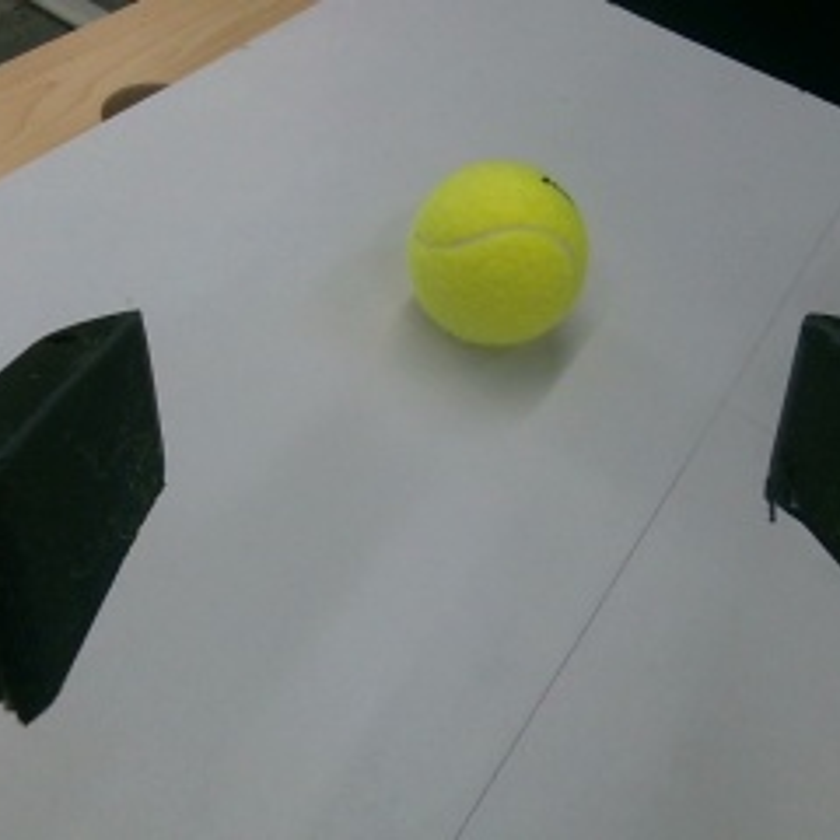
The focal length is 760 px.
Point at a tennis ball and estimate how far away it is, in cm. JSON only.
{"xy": [498, 243], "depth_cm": 25.4}
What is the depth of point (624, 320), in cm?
32.0
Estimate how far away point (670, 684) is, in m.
0.233
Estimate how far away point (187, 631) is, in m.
0.225
